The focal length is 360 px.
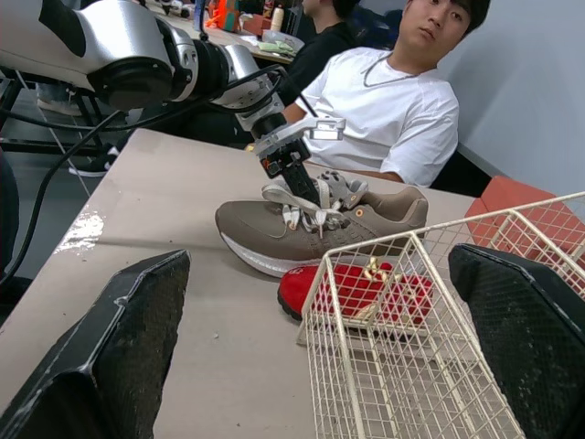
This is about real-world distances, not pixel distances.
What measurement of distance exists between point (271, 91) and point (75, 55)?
19.4 centimetres

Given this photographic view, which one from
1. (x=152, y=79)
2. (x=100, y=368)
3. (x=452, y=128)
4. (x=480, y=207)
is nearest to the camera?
(x=100, y=368)

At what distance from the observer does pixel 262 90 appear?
0.392 m

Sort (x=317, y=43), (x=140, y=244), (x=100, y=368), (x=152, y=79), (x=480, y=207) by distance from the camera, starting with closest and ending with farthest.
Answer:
(x=100, y=368) < (x=152, y=79) < (x=140, y=244) < (x=480, y=207) < (x=317, y=43)

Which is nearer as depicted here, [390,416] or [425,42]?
[390,416]

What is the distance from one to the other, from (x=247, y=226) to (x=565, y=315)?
1.124ft

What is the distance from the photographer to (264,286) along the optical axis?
0.402 metres

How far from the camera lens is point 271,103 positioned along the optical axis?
1.336ft

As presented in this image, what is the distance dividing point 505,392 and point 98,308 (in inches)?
3.44

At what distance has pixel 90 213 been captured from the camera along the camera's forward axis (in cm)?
42.0

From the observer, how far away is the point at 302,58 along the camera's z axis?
1.206 meters

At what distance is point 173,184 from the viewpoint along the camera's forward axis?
518mm

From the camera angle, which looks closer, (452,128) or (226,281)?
(226,281)

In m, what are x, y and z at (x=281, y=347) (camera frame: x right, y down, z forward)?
(-0.007, 0.117, 0.344)

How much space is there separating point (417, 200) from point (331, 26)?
1.029 m

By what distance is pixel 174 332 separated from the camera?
8.9 centimetres

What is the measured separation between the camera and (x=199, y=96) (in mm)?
361

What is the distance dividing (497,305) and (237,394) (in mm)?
258

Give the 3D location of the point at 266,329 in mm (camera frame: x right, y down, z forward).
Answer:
(-23, 104, 355)

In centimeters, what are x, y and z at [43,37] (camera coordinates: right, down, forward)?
(-16.6, -12.6, 24.0)

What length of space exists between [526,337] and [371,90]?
0.959m

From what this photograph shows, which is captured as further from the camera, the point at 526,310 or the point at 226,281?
the point at 226,281

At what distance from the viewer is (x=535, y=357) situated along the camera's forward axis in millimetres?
69
